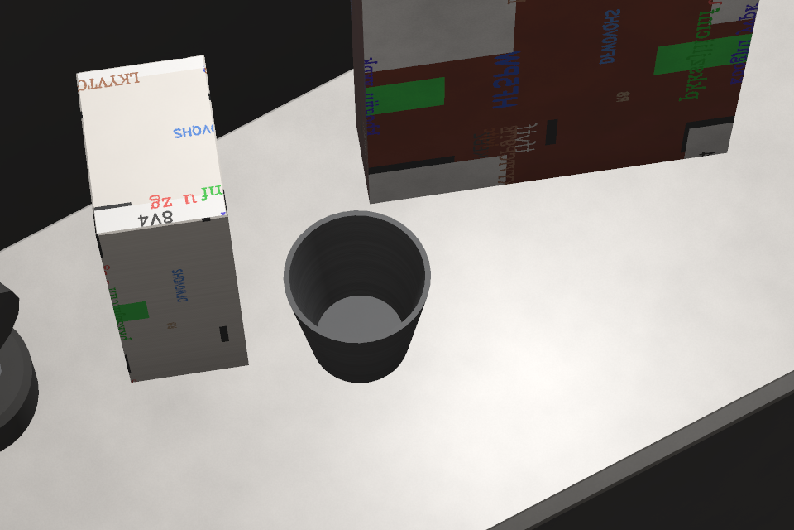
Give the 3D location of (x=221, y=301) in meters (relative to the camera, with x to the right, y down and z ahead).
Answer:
(-0.091, 0.019, 1.374)

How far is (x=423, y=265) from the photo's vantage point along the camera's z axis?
1.392 meters

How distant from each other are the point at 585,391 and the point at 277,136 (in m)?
0.232

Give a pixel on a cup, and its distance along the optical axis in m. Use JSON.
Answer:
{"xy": [357, 292], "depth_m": 1.461}

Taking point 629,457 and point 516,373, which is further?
point 516,373

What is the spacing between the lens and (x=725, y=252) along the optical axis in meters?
1.477

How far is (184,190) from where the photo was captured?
129.8 centimetres

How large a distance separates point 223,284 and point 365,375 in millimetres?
114

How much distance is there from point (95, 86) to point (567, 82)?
25.3cm

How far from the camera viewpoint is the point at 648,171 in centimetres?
150.0

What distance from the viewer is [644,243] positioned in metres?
1.480

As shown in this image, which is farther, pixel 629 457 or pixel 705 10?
pixel 705 10

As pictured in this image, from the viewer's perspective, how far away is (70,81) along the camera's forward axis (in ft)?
5.078

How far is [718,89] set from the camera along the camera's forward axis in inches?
56.55

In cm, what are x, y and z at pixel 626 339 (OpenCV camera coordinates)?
(12.5, 4.0, 145.4)

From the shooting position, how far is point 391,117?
1.408 metres

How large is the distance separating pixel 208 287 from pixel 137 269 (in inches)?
1.81

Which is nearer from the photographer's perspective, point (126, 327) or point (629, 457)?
point (629, 457)
